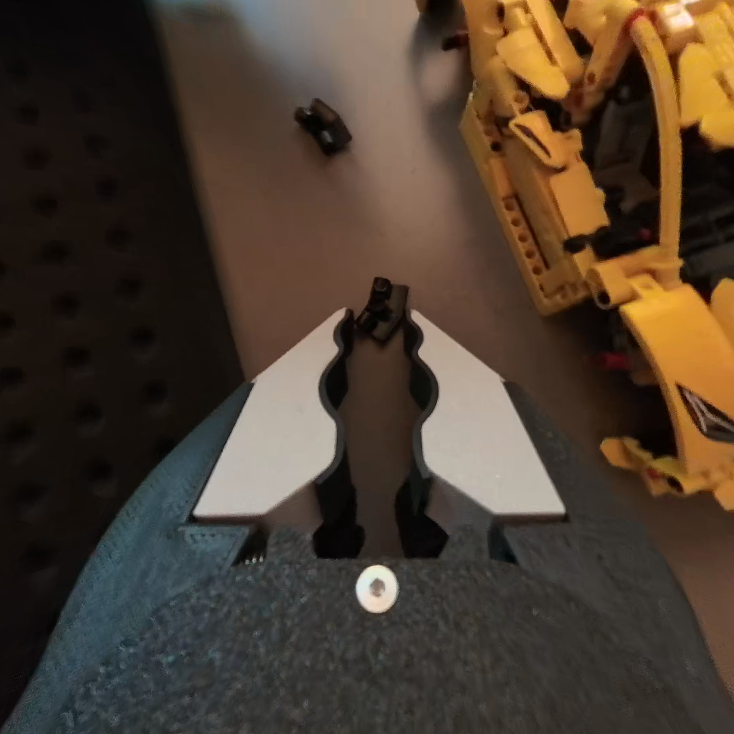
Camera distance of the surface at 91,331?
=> 0.135 metres.
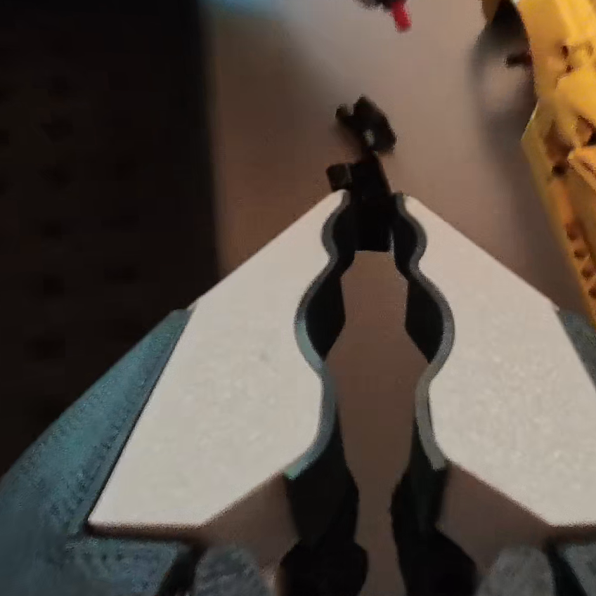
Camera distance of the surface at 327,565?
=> 0.179 metres.
